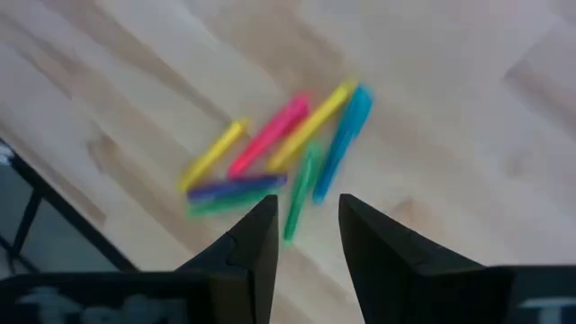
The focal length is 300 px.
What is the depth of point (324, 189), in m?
0.213
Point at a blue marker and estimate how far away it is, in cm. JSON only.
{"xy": [356, 112], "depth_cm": 19.3}
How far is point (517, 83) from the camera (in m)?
0.169
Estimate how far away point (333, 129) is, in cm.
20.5
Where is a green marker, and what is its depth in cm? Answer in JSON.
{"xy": [309, 169], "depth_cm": 21.1}
